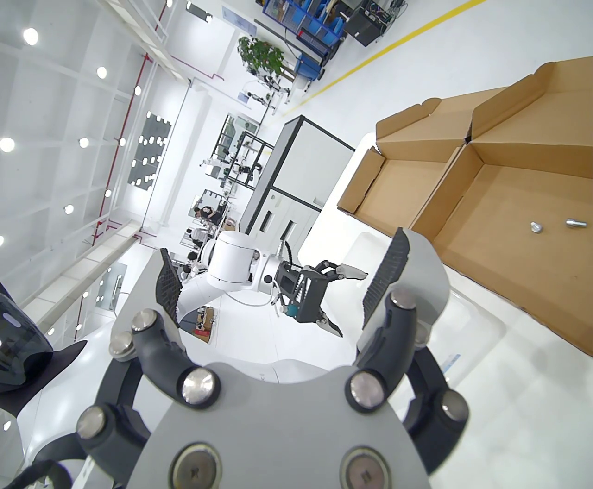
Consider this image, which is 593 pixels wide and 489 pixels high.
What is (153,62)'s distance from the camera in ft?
15.854

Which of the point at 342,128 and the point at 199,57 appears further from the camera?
the point at 199,57

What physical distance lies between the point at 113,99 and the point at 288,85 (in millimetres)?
3722

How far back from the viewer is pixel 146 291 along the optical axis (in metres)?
0.090

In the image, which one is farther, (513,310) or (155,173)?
(155,173)

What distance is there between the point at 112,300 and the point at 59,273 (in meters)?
1.432

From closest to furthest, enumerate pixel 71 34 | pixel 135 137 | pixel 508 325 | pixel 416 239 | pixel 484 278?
pixel 416 239, pixel 508 325, pixel 484 278, pixel 71 34, pixel 135 137

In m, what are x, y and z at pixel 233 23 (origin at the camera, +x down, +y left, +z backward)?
(-4.742, 1.080, -4.663)

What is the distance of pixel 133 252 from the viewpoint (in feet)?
18.939

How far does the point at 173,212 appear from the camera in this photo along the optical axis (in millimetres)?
5838

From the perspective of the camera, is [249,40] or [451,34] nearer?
[451,34]

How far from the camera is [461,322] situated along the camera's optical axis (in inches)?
13.70

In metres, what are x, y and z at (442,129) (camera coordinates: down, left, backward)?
(-0.247, -0.365, -0.478)

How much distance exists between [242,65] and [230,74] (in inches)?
14.85

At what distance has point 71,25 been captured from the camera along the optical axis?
265.6cm

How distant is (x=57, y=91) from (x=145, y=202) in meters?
3.012

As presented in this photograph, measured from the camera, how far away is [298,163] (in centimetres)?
111.4

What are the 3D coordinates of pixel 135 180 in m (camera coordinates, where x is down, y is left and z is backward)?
(-1.436, 3.702, -5.543)

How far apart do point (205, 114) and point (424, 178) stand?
6.157m

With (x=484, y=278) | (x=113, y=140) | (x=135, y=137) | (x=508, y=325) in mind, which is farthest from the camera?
(x=135, y=137)

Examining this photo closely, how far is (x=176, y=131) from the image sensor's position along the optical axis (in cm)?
543.0

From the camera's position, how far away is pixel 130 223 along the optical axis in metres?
5.868

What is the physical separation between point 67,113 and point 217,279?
15.823 feet
